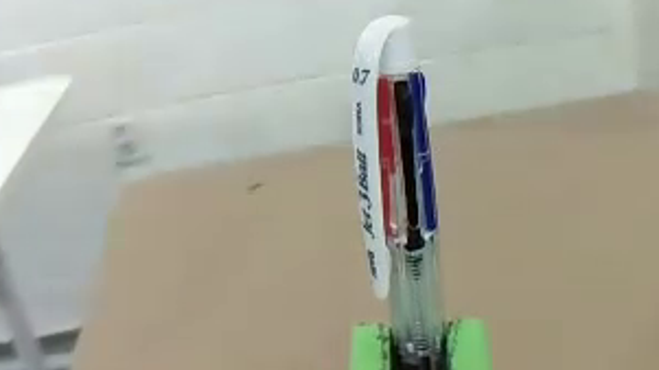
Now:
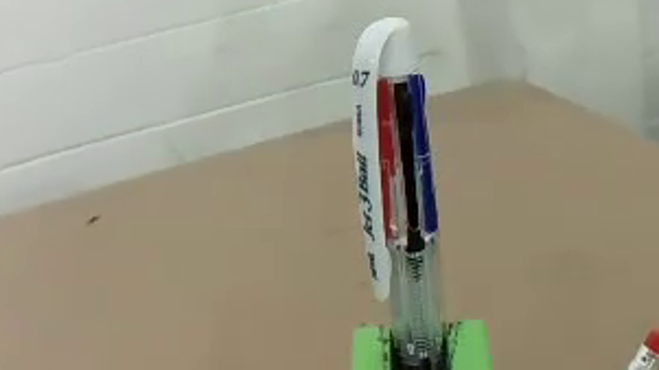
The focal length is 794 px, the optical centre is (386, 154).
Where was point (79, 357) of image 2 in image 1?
[230, 312]
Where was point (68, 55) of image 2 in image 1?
[250, 6]
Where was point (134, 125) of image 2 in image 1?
[307, 77]
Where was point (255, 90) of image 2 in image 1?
[426, 55]
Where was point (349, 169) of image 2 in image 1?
[491, 166]
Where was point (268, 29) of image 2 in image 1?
out of view
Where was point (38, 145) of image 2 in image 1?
[213, 87]
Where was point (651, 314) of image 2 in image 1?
out of view
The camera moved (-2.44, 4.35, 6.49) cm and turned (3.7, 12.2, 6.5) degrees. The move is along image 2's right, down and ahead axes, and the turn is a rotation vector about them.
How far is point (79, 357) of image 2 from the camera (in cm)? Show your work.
Match in image 1: (230, 312)
Lens distortion: too large to triangulate
Depth by eye ≈ 46.0 cm
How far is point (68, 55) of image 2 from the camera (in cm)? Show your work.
Match in image 1: (250, 6)
Lens distortion: too large to triangulate
Depth by eye ≈ 155.4 cm
